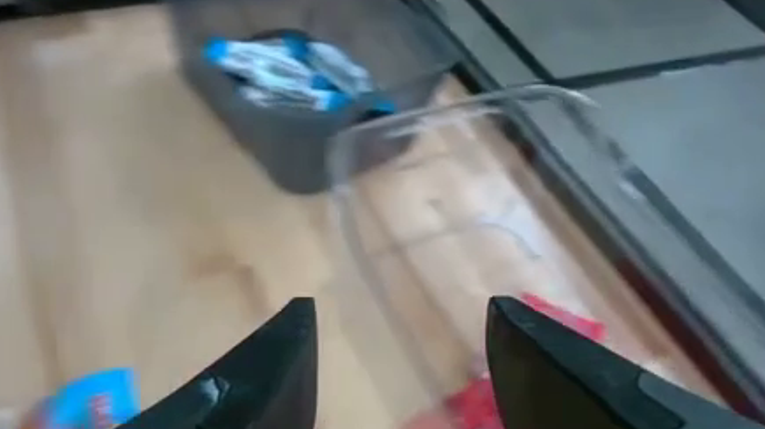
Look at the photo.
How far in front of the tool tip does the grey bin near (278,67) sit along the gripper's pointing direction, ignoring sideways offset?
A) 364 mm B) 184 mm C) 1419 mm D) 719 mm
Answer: A
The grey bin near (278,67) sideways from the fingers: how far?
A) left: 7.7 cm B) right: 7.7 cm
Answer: A
